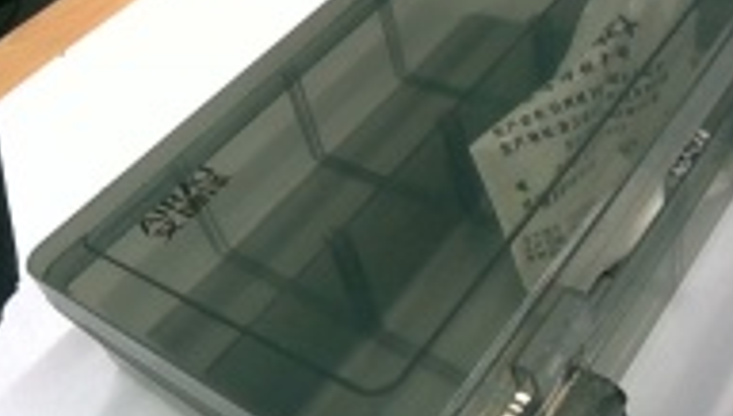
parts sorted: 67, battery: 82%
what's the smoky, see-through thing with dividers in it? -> it's a plastic storage box with compartments.
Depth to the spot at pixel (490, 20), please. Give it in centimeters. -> About 32.1 cm
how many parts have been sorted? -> 67 parts
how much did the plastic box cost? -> i can't tell the price from the photo.
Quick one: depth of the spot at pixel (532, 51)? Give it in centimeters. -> About 25.1 cm
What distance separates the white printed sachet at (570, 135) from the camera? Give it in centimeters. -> About 21.7 cm
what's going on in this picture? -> a see-through dark plastic box with divided compartments sits on a white surface, with a pale piece of something printed with chinese text showing through its lid.
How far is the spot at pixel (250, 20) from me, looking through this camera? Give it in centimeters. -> About 37.7 cm
